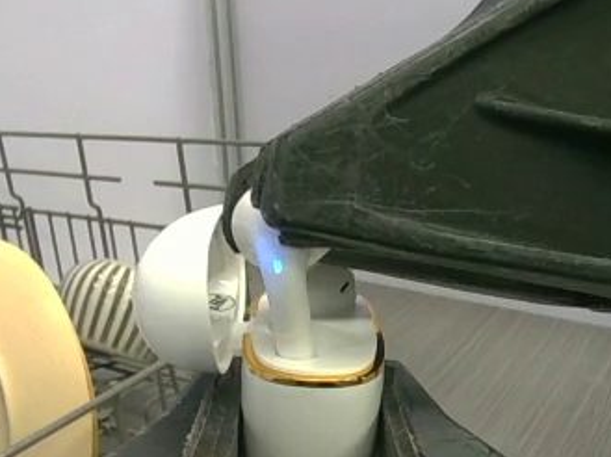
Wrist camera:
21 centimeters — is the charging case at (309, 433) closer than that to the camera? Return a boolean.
true
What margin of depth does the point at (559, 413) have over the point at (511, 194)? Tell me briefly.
About 50.6 centimeters.
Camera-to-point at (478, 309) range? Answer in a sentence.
The depth is 83.8 centimeters.
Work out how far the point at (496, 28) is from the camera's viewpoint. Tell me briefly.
Around 10.8 centimeters.
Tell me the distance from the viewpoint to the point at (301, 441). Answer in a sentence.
It's about 10.8 centimeters away.
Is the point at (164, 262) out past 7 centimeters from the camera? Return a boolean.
true
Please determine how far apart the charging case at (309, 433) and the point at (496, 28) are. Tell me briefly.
Best guess: 6.6 centimeters.
